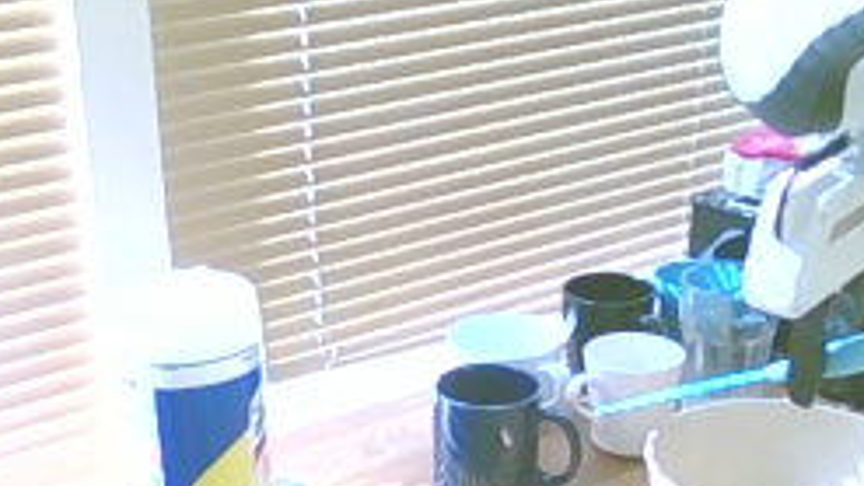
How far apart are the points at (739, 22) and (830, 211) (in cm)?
15.9
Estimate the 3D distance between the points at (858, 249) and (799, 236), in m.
0.09
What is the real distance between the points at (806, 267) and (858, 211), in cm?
6.5
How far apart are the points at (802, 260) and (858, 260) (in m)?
0.08
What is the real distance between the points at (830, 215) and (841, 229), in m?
0.03
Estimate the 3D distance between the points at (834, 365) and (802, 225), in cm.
16.9
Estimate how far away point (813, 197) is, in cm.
77.3
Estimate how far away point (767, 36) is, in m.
0.67
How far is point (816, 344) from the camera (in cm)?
87.4
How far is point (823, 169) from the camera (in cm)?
79.7
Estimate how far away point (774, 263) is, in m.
0.79
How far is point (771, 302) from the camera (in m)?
0.80
